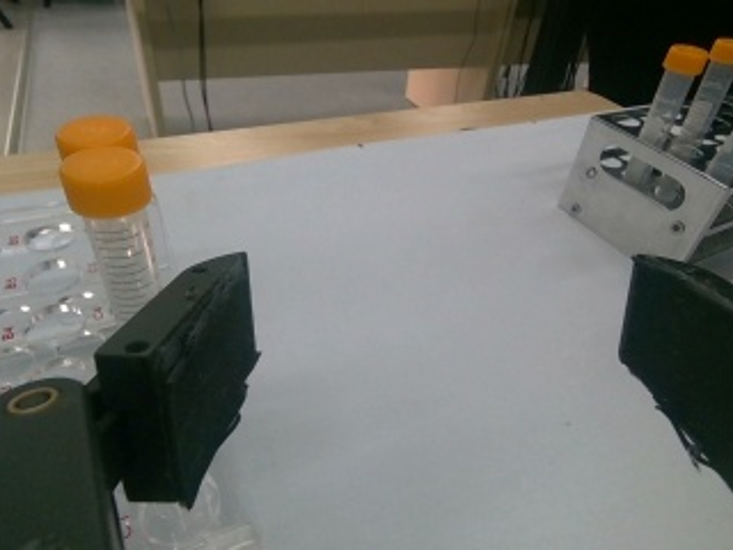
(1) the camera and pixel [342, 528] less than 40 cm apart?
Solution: yep
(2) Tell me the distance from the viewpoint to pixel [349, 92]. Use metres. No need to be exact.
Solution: 2.36 m
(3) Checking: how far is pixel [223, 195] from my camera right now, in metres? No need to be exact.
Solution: 0.35 m
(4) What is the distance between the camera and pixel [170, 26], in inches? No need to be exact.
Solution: 52 in
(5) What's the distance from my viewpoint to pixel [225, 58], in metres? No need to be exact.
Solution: 1.43 m
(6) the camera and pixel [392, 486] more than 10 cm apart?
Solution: yep
